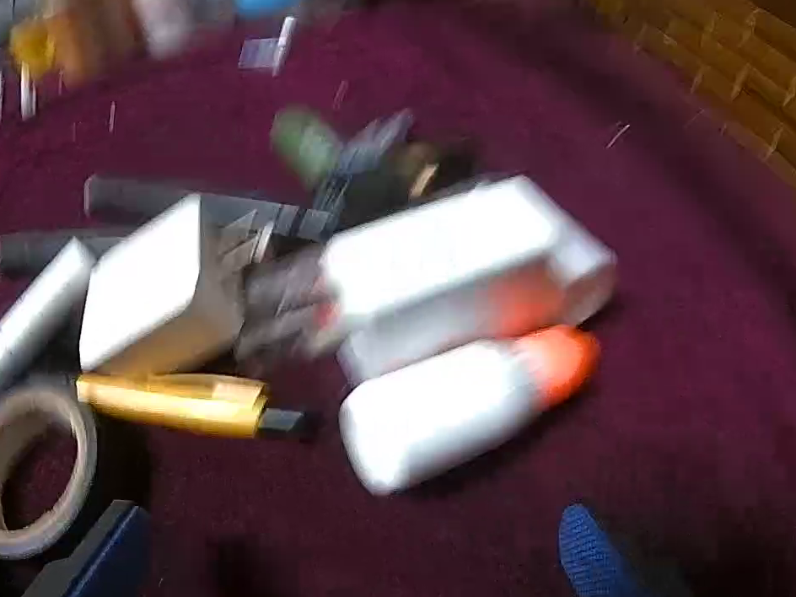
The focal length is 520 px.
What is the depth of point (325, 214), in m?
0.159
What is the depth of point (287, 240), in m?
0.167
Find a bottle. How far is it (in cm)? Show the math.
Pixel: (424, 418)
Endpoints: (454, 349), (490, 449)
Size in pixels = sqrt((490 - 454)^2 + (449 - 349)^2) = 106 px
Real size: about 2.4 cm
Distance = focal length * real size / size in pixels = 520 * 2.4 / 106 = 11.8 cm
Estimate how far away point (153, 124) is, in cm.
26.4
